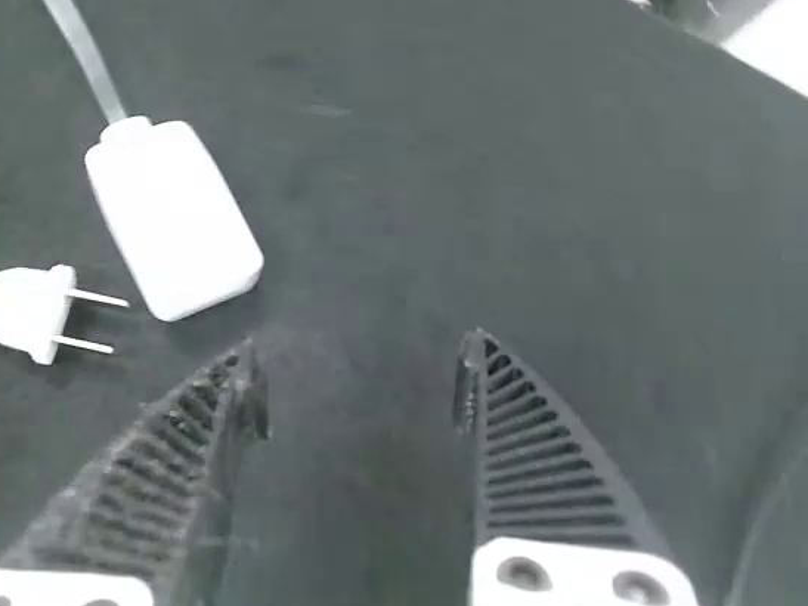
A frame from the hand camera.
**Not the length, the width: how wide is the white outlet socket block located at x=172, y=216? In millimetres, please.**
approximately 33 mm

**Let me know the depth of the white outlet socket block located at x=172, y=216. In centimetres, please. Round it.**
approximately 18 cm

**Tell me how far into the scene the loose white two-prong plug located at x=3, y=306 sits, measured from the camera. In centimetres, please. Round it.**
approximately 17 cm

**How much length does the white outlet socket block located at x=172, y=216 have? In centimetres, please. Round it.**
approximately 6 cm

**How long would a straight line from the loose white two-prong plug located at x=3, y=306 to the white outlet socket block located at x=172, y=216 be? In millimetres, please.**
approximately 47 mm

